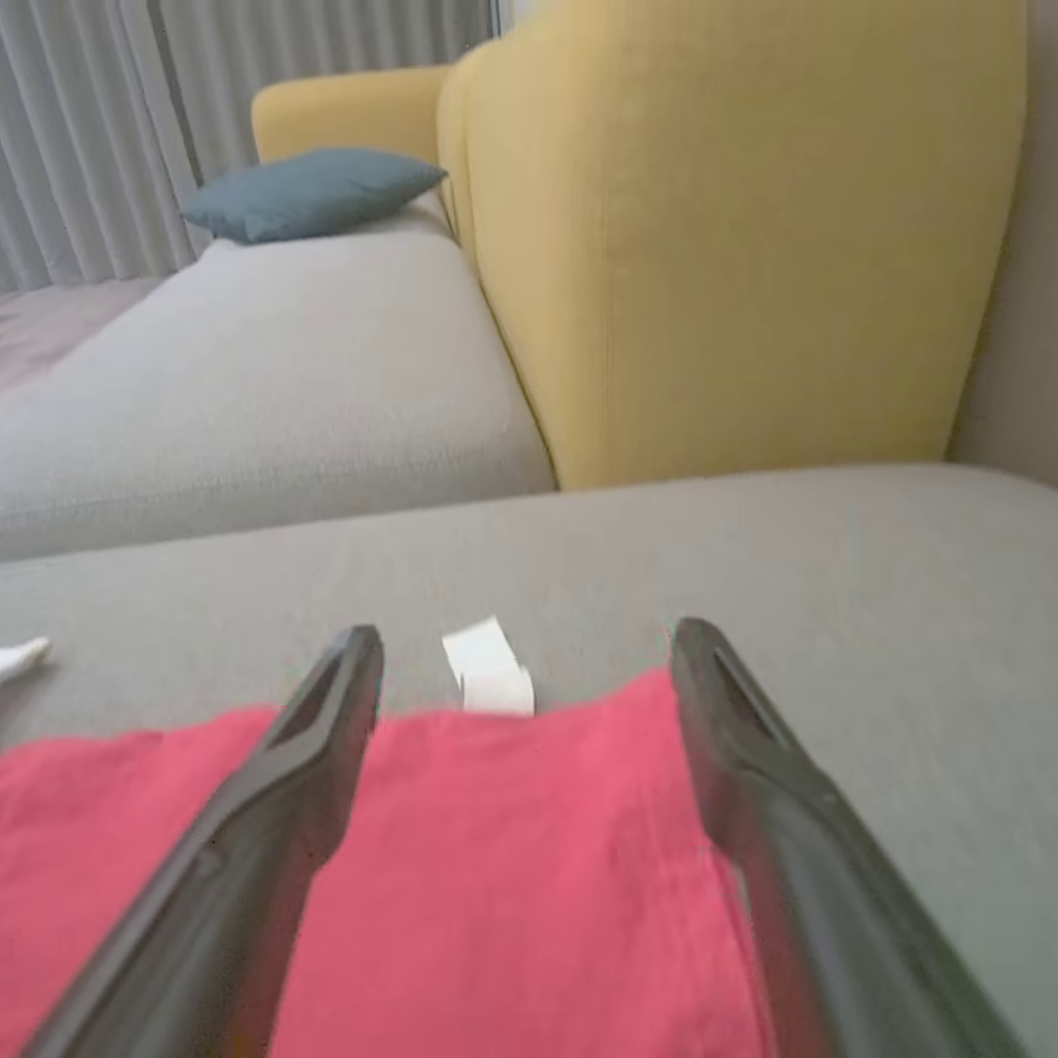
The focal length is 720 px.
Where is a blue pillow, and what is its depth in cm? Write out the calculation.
Position in the image: (310, 196)
Opposite edges: (197, 225), (429, 164)
Apparent size = √((429 − 197)² + (225 − 164)²) = 240 px
True size ≈ 54.0 cm
Depth = focal length × true size / apparent size = 720 × 54.0 / 240 = 162.0 cm
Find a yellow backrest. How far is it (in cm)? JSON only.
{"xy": [733, 163], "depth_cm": 43.6}
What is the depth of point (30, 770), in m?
0.239
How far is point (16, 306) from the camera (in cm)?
305.6
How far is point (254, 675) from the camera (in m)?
0.294
